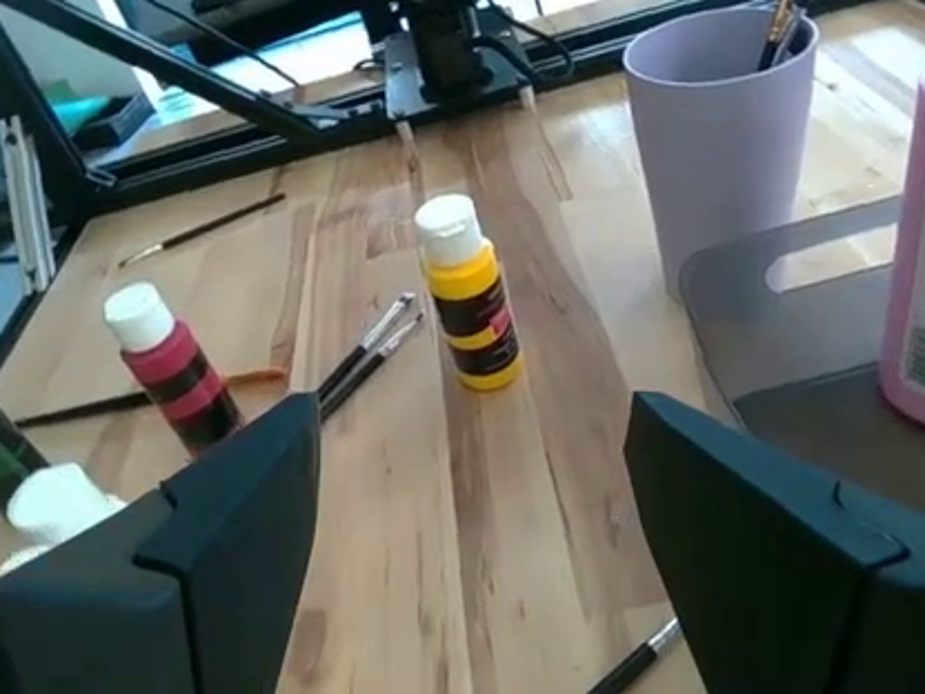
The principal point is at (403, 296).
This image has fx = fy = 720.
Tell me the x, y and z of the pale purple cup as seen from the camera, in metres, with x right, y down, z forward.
[0.117, -0.071, 0.281]

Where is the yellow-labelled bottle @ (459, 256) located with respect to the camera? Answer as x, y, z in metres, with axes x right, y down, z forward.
[0.019, -0.016, 0.313]

